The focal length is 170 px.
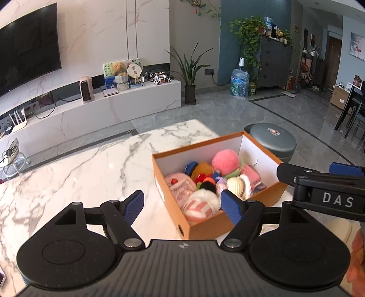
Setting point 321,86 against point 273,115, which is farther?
point 321,86

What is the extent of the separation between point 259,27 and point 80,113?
2549mm

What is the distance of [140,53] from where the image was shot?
61.40 inches

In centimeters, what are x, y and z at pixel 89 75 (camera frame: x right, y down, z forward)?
(-95.5, -78.3, 140.7)

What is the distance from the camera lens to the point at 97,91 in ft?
5.134

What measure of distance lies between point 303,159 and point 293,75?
10.989ft

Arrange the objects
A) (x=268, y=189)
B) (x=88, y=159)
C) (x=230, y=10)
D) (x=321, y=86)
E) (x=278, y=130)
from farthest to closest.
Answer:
(x=321, y=86), (x=230, y=10), (x=278, y=130), (x=88, y=159), (x=268, y=189)

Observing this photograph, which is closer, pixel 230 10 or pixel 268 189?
pixel 268 189

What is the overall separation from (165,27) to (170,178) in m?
1.810

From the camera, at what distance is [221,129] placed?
5.088 ft

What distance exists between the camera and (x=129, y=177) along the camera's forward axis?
0.505 meters

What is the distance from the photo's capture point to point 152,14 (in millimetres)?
1347

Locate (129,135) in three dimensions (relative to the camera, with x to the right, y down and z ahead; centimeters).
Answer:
(-48.1, -15.3, 145.6)

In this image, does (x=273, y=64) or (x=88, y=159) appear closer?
(x=88, y=159)

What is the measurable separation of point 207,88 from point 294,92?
2101 mm

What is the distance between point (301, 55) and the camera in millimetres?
3149

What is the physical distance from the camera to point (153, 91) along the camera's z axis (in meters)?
1.643

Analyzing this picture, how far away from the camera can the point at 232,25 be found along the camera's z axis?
1.743 metres

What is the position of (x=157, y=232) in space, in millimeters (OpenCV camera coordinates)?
(-61, 185, 365)

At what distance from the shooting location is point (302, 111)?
203.2 centimetres

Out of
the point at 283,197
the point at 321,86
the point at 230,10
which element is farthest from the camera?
the point at 321,86

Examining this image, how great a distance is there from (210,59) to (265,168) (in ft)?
6.835

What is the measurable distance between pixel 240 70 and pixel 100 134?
1.930 m
